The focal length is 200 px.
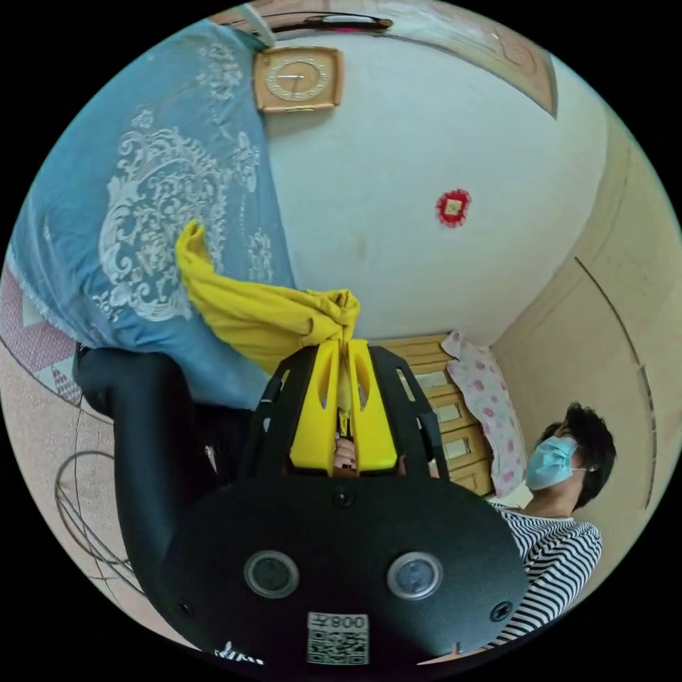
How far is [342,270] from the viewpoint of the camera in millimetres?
1847

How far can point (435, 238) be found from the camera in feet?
5.19

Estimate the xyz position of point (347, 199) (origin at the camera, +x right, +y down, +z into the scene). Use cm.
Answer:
(2.8, -109.9, 126.9)

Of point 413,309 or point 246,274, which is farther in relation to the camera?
point 413,309

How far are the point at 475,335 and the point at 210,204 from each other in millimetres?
3757

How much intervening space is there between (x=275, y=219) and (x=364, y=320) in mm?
1616

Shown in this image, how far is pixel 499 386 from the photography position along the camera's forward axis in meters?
2.49

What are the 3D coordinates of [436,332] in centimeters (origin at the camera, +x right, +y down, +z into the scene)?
(142.2, -21.7, 287.6)

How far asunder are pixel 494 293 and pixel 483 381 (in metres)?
1.27

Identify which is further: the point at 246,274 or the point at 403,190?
the point at 403,190

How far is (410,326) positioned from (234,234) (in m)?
2.48

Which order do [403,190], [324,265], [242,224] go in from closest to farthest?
1. [242,224]
2. [403,190]
3. [324,265]

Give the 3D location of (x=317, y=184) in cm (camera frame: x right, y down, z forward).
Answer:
(-19.0, -114.7, 113.7)

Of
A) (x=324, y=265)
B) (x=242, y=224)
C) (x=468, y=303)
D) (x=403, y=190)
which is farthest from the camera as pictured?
(x=468, y=303)

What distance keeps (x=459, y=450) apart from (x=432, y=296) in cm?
195.6

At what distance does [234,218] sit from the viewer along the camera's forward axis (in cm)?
64.4

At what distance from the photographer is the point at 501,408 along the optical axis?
7.473ft

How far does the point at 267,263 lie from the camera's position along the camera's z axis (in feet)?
3.53

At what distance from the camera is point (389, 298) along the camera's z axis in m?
2.23

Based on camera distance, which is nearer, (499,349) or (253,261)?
(253,261)

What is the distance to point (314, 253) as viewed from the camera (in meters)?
1.65

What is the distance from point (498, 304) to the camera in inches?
92.91

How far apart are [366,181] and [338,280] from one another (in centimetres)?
98.9
